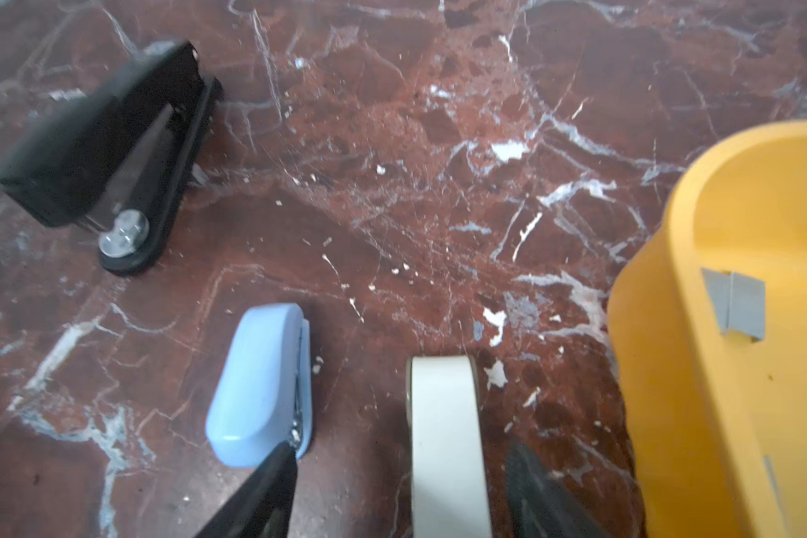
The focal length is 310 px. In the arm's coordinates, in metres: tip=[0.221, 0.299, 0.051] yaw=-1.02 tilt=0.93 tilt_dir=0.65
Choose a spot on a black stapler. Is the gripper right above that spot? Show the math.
Black stapler: at (104, 158)
Going straight down, the gripper lands at: (406, 453)
Error right in the picture ≈ -0.143 m
Error up in the picture ≈ 0.122 m
Picture right, in the arm's axes = (cos(yaw), sin(yaw)) = (cos(-1.02), sin(-1.02)) = (0.523, -0.852)
Picture up, in the arm's axes = (-sin(yaw), cos(yaw)) = (0.852, 0.523)
Move = error right × picture right + error up × picture up = -0.143 × (0.523, -0.852) + 0.122 × (0.852, 0.523) = (0.029, 0.186) m
Goal = tip + move = (0.221, 0.299) + (0.029, 0.186) = (0.250, 0.485) m
Length of the move = √(0.029² + 0.186²) = 0.188 m
Lined up (within 0.02 m)? 0.188 ≥ 0.02, so no
